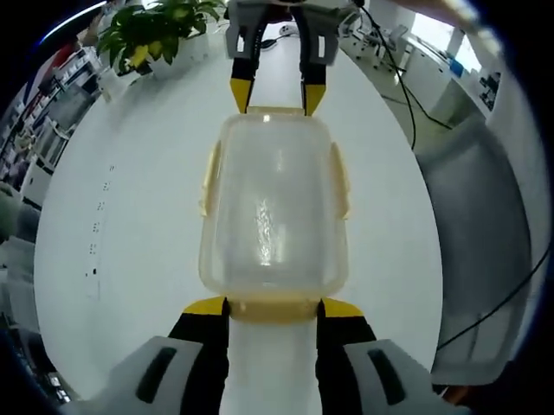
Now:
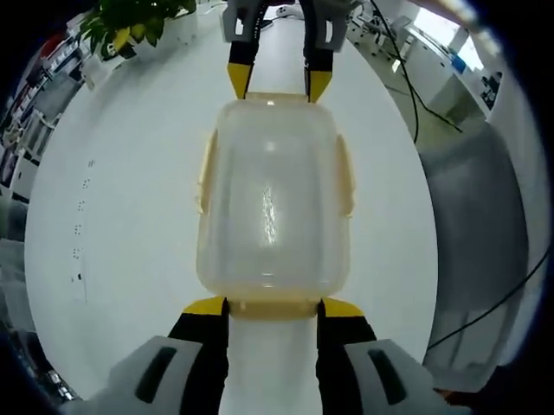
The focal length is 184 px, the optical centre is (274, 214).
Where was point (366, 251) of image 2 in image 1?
[365, 252]
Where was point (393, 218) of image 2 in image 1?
[392, 220]
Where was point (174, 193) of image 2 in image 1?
[181, 197]
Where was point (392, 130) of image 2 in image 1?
[389, 137]
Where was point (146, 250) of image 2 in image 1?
[152, 250]
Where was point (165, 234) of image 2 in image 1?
[171, 235]
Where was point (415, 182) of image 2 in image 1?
[413, 186]
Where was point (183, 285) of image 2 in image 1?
[186, 284]
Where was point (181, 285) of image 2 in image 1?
[184, 284]
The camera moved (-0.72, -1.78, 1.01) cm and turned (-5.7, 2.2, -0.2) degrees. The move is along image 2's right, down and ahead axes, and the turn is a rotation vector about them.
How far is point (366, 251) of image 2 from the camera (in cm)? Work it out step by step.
Same point in image 1: (365, 252)
Lens distortion: too large to triangulate
Depth by eye ≈ 19.5 cm
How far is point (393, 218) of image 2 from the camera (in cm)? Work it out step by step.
Same point in image 1: (392, 220)
Lens distortion: too large to triangulate
Depth by eye ≈ 20.6 cm
